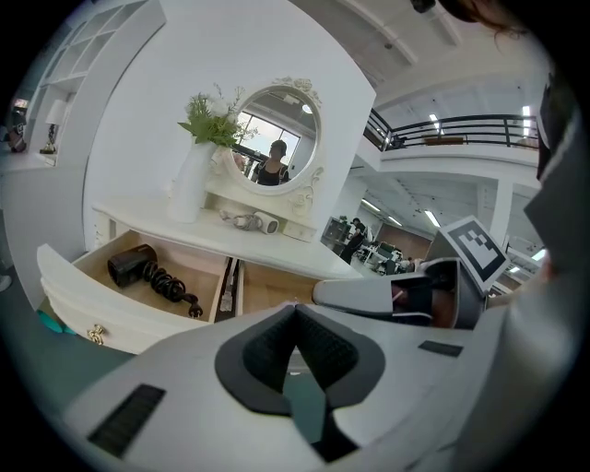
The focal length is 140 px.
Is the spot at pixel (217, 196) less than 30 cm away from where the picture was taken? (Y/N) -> N
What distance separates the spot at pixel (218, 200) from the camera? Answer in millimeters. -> It's 533 mm away.
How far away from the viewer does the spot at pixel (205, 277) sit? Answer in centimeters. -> Somewhere near 36.2 cm.
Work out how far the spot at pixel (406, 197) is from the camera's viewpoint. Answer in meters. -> Depth: 3.332 m.
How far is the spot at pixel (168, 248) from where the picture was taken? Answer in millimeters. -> It's 326 mm away.
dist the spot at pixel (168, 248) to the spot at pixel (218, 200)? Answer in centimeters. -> Straight line: 28.0 cm.
